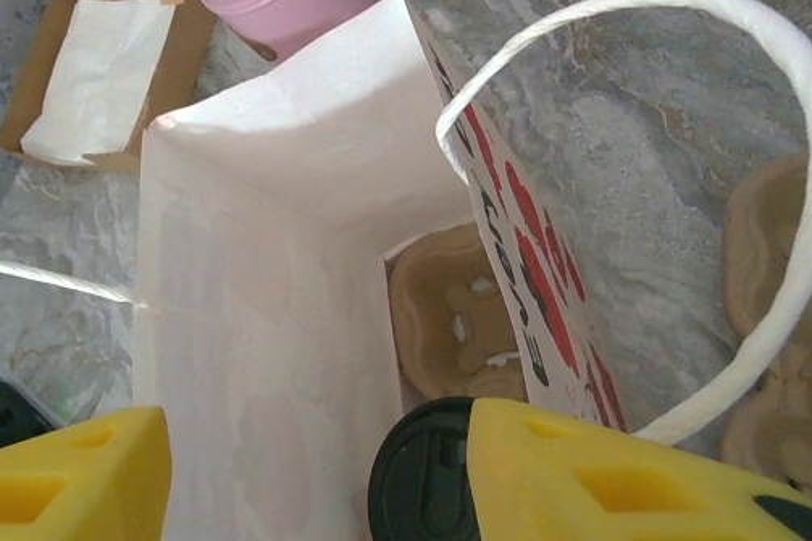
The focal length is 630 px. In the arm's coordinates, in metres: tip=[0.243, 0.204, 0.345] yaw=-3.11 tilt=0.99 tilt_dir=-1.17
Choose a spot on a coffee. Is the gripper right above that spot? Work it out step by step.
Coffee: at (426, 504)
Going straight down, the gripper lands at: (600, 473)
Gap right in the picture ≈ -0.054 m
Gap up in the picture ≈ -0.013 m
Picture right, in the arm's axes = (cos(yaw), sin(yaw)) = (cos(-3.11), sin(-3.11)) = (-1.000, -0.032)
Picture up, in the arm's axes = (-sin(yaw), cos(yaw)) = (0.032, -1.000)
Move = gap right · picture right + gap up · picture up = -0.054 · (-1.000, -0.032) + (-0.013) · (0.032, -1.000) = (0.054, 0.015) m
Goal = tip + move = (0.243, 0.204) + (0.054, 0.015) = (0.297, 0.219) m
Distance to move = √(0.054² + 0.015²) = 0.056 m
Lined up (within 0.02 m)? 0.056 ≥ 0.02, so no
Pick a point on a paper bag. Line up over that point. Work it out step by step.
Paper bag: at (263, 289)
Going straight down, the gripper lands at: (600, 473)
Gap right in the picture ≈ -0.104 m
Gap up in the picture ≈ 0.075 m
Picture right, in the arm's axes = (cos(yaw), sin(yaw)) = (cos(-3.11), sin(-3.11)) = (-1.000, -0.032)
Picture up, in the arm's axes = (-sin(yaw), cos(yaw)) = (0.032, -1.000)
Move = gap right · picture right + gap up · picture up = -0.104 · (-1.000, -0.032) + 0.075 · (0.032, -1.000) = (0.106, -0.072) m
Goal = tip + move = (0.243, 0.204) + (0.106, -0.072) = (0.349, 0.132) m
Distance to move = √(0.106² + (-0.072)²) = 0.128 m
Lined up before the move (within 0.02 m)? 0.128 ≥ 0.02, so no
